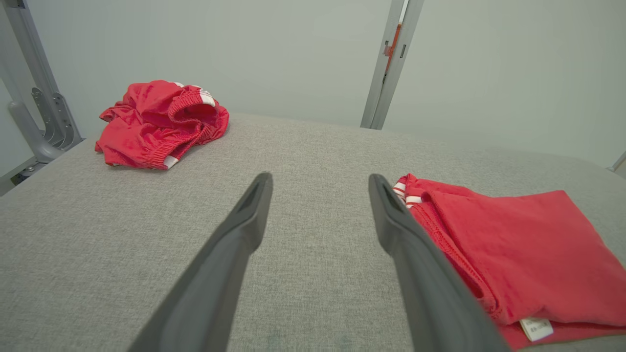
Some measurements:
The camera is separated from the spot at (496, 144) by 815 millimeters.
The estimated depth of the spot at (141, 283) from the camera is 175 millimeters.
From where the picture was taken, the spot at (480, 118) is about 767 millimeters away.
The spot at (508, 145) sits 817 millimeters from the camera.
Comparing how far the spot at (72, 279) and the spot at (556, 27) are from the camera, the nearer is the spot at (72, 279).
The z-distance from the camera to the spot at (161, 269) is 185 millimeters.
